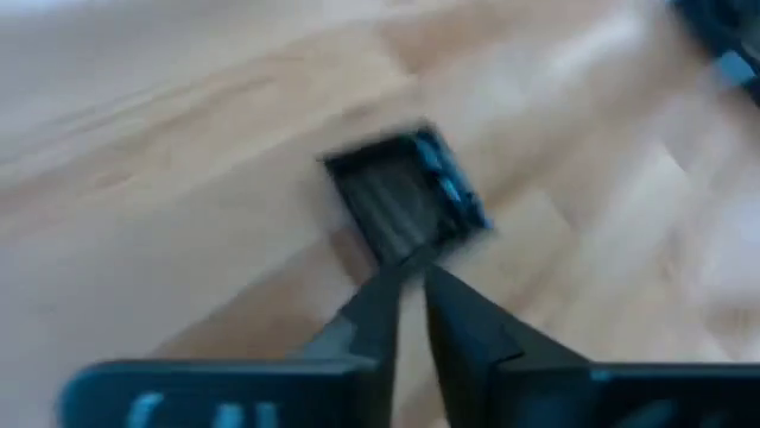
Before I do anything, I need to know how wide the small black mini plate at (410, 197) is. 55 millimetres
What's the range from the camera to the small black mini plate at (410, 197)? Maybe 169 millimetres.
